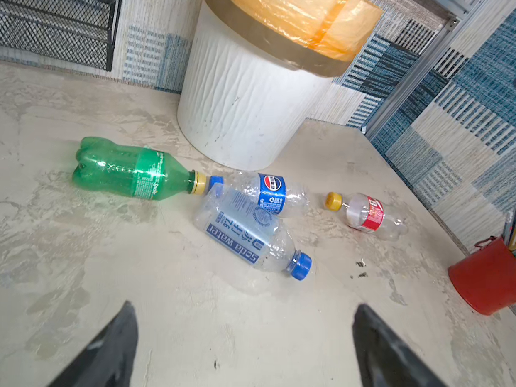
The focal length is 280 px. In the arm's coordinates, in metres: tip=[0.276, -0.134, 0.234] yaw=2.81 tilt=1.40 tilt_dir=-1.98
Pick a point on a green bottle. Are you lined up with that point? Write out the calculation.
Green bottle: at (130, 170)
Where the gripper would land, going straight down: below the image
Error right in the image ≈ -0.075 m
Error up in the image ≈ 0.214 m
Image right, in the arm's axes = (cos(yaw), sin(yaw)) = (cos(2.81), sin(2.81)) = (-0.946, 0.326)
Image up, in the arm's axes = (-sin(yaw), cos(yaw)) = (-0.326, -0.946)
Move = error right × image right + error up × image up = -0.075 × (-0.946, 0.326) + 0.214 × (-0.326, -0.946) = (0.001, -0.227) m
New position = tip + move = (0.276, -0.134) + (0.001, -0.227) = (0.277, -0.361) m
Distance to move = √(0.001² + (-0.227)²) = 0.227 m
Lined up (within 0.02 m)? 0.227 ≥ 0.02, so no
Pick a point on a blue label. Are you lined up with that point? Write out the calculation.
Blue label: at (267, 193)
Where the gripper would land, going straight down: below the image
Error right in the image ≈ 0.111 m
Error up in the image ≈ 0.252 m
Image right, in the arm's axes = (cos(yaw), sin(yaw)) = (cos(2.81), sin(2.81)) = (-0.946, 0.326)
Image up, in the arm's axes = (-sin(yaw), cos(yaw)) = (-0.326, -0.946)
Move = error right × image right + error up × image up = 0.111 × (-0.946, 0.326) + 0.252 × (-0.326, -0.946) = (-0.187, -0.202) m
New position = tip + move = (0.276, -0.134) + (-0.187, -0.202) = (0.089, -0.336) m
Distance to move = √((-0.187)² + (-0.202)²) = 0.275 m
Lined up (within 0.02 m)? 0.275 ≥ 0.02, so no
